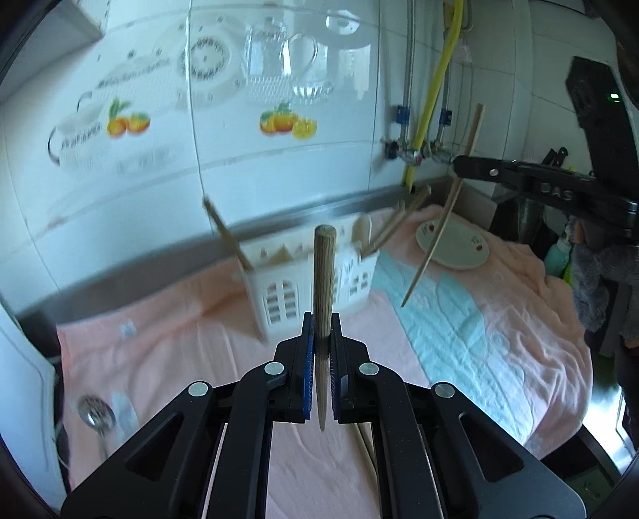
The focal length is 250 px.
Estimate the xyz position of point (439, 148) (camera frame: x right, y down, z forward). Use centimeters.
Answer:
(28.2, -26.2, 50.0)

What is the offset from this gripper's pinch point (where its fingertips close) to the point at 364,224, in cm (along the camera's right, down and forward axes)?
(6.4, -8.5, 23.3)

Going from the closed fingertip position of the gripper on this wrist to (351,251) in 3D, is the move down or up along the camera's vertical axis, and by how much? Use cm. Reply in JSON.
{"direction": "up", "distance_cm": 4.3}

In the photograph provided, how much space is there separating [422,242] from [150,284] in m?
0.547

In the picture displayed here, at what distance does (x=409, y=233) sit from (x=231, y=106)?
0.463m

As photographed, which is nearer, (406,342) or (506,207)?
(406,342)

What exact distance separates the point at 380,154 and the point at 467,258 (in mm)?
304

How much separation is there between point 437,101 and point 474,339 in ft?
1.633

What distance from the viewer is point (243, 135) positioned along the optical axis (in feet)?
1.049

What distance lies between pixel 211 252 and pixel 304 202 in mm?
189

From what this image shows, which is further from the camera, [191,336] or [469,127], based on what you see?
[469,127]

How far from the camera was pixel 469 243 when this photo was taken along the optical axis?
531 mm

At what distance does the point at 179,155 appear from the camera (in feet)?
0.925

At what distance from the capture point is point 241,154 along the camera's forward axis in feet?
1.096

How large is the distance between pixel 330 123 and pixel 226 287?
33.2cm

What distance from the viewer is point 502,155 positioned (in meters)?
0.472

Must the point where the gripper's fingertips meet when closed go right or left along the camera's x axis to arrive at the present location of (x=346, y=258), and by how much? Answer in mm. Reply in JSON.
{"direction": "right", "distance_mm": 30}

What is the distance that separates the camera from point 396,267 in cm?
49.3

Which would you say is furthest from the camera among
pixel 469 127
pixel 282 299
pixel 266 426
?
pixel 469 127

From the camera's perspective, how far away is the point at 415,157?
431 mm

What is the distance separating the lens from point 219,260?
1.247 feet

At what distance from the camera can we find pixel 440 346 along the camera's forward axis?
33.7cm

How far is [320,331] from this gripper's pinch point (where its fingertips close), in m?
0.026

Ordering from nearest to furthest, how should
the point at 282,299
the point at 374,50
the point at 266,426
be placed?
the point at 266,426 → the point at 282,299 → the point at 374,50

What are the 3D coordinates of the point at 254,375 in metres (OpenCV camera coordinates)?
(-0.022, 0.037, 0.070)

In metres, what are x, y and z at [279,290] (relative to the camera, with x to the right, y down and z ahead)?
(-0.051, 0.039, 0.289)

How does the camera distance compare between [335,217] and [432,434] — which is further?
[335,217]
